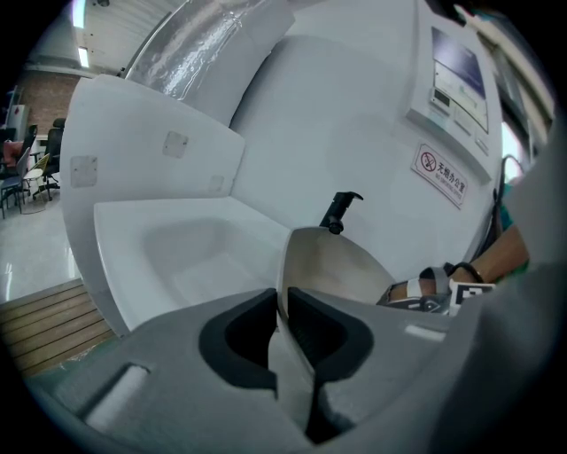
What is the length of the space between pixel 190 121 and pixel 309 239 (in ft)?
1.28

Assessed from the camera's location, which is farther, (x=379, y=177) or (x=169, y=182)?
(x=379, y=177)

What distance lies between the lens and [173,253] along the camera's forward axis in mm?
221

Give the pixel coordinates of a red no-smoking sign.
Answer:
[440,175]

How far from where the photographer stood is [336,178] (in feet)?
1.26

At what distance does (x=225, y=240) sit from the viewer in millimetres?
347

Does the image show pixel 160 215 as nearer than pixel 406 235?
Yes

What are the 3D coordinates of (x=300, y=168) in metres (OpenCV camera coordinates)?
(0.061, -0.176, 0.411)

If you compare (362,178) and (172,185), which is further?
(362,178)

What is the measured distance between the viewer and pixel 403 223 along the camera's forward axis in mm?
335

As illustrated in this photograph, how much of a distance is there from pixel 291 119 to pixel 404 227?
1.691 ft

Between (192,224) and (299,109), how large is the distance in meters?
0.49

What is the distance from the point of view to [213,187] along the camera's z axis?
416 mm

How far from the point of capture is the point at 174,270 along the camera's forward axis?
0.741 ft

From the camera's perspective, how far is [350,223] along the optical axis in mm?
390

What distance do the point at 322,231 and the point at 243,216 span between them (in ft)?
0.78

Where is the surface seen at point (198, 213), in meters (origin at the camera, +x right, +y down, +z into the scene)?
(-0.200, -0.024, 0.290)

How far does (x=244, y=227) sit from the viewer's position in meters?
0.33

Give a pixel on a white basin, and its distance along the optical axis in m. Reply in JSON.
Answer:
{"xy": [168, 247], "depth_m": 0.209}
